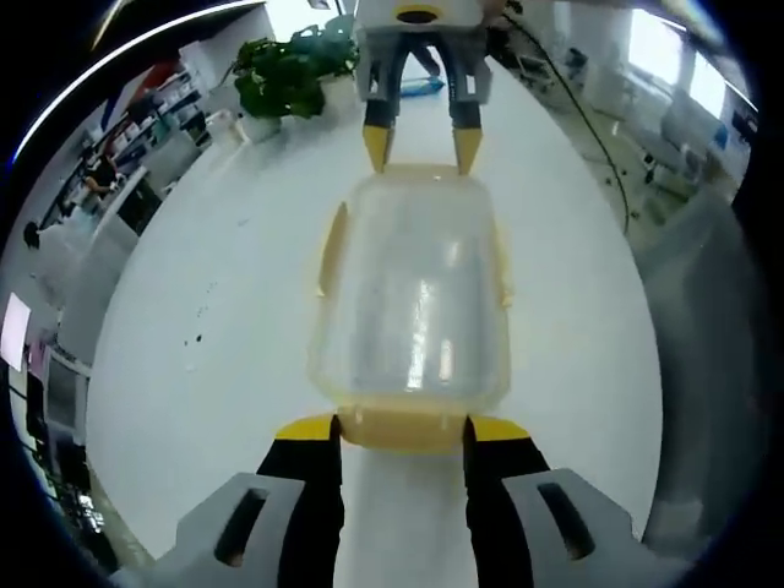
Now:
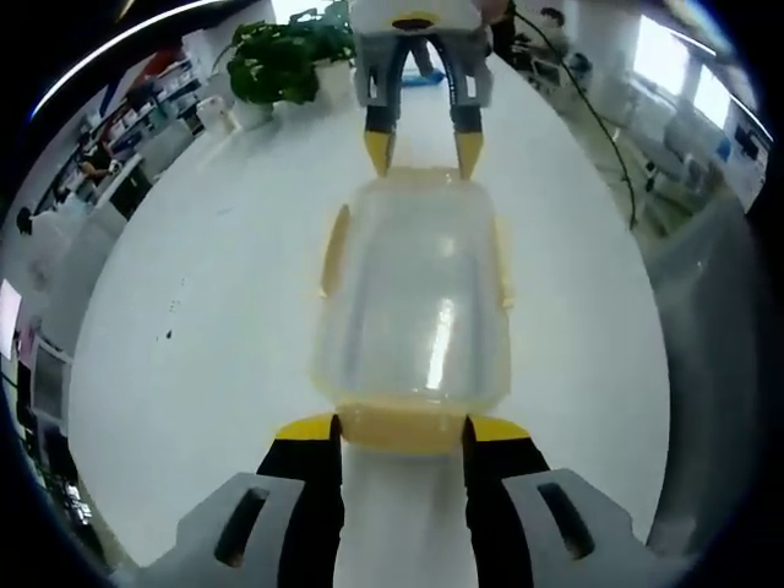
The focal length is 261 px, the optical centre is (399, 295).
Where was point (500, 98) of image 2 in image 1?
[496, 96]
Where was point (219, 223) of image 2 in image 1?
[239, 233]
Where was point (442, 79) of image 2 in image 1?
[441, 86]
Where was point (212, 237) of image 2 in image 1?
[233, 245]
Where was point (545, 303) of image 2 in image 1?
[538, 292]
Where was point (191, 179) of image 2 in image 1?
[205, 191]
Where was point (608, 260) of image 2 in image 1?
[597, 251]
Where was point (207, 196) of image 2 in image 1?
[224, 208]
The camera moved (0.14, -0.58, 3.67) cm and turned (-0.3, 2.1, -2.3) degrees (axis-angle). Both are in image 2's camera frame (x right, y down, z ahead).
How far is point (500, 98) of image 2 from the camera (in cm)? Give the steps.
Same point in image 1: (496, 96)
Lens distortion: too large to triangulate
Depth by eye ≈ 43.8 cm
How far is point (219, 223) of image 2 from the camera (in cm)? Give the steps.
Same point in image 1: (239, 233)
Lens distortion: too large to triangulate
Depth by eye ≈ 31.9 cm
